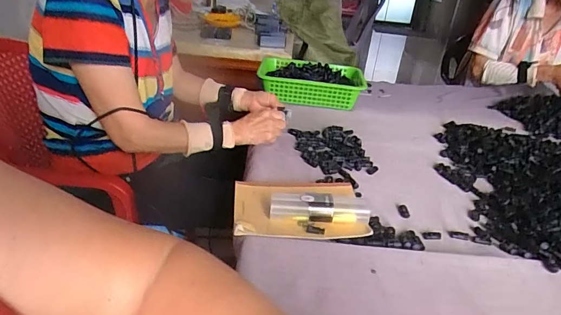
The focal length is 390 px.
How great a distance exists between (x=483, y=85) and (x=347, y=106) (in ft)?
2.124

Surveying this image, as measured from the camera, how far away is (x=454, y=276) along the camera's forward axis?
53.1 centimetres

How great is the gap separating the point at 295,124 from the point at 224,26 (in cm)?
129.7

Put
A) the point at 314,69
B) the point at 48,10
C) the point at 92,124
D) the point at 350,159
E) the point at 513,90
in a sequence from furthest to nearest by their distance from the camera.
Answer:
the point at 513,90 > the point at 314,69 > the point at 350,159 > the point at 92,124 > the point at 48,10

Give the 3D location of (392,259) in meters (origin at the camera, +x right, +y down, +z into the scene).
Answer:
(0.158, 0.144, 0.549)

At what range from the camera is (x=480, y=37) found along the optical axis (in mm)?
1324

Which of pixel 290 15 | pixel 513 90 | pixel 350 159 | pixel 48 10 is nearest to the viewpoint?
pixel 48 10

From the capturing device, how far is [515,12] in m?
1.303

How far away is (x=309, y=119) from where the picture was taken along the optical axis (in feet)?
3.473

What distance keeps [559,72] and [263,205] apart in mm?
1142

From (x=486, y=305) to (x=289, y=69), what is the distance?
85.5cm

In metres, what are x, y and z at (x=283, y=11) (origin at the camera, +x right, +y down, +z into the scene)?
(0.018, -0.870, 2.313)

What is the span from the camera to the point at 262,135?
0.861 metres

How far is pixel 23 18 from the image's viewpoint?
131.2cm

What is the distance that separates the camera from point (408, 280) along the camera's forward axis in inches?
20.32

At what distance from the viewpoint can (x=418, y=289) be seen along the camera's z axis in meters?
0.503

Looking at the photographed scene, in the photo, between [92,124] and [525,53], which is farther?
[525,53]

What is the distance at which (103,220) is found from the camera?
0.921ft

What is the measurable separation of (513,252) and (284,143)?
1.591ft

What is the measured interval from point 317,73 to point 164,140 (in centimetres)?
56.8

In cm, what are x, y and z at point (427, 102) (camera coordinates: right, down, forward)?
(47.2, -17.7, 125.1)

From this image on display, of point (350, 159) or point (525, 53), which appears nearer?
point (350, 159)
